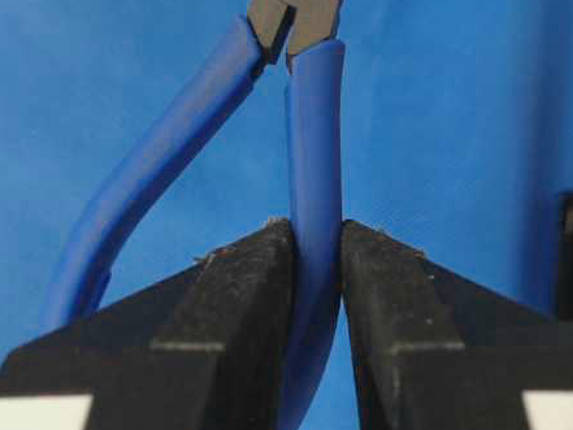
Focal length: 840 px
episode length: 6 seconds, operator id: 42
What is the distance between the camera and the spot at pixel [134, 112]? A rough figure will do. Spell it out. -> two hundred sixty-three millimetres
ok so the spot at pixel [326, 221] and the spot at pixel [205, 350], which one is further away from the camera in this shot -> the spot at pixel [326, 221]
Depth comparison between the spot at pixel [452, 17] and the spot at pixel [572, 417]: which is farther? -> the spot at pixel [452, 17]
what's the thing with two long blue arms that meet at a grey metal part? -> it's a hand tool that looks like pliers or cutters, with blue-covered handles.
Find the depth of the nipper at [313, 109]. A rough figure will do. Spell it out. -> one hundred thirty-five millimetres
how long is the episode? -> 6 seconds
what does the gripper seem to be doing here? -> grasping a hand tool by its handle
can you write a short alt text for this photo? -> a close-up from a robot's wrist or hand-held gripper, with dark jaws around one arm of a tool over a blue surface.
